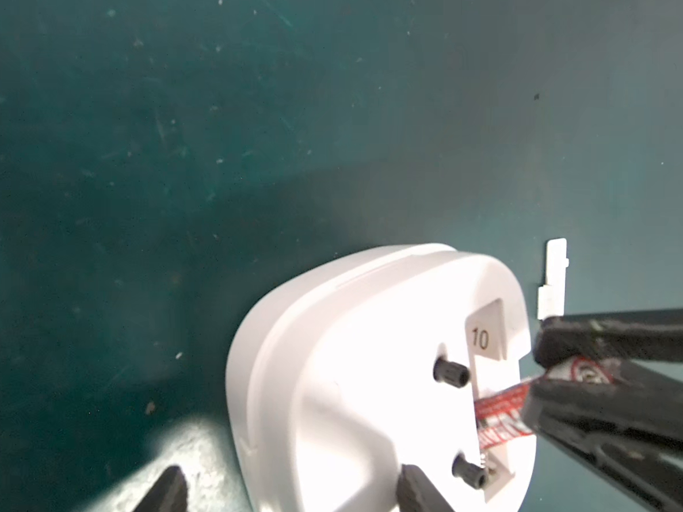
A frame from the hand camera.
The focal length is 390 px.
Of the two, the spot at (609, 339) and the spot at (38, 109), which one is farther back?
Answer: The spot at (609, 339)
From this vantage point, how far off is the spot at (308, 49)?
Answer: 0.116 metres
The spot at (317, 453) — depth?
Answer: 0.080 metres
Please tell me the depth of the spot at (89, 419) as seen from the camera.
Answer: 0.083 metres
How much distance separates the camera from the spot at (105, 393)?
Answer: 0.084 metres
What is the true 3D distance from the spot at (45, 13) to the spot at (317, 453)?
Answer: 0.103 metres
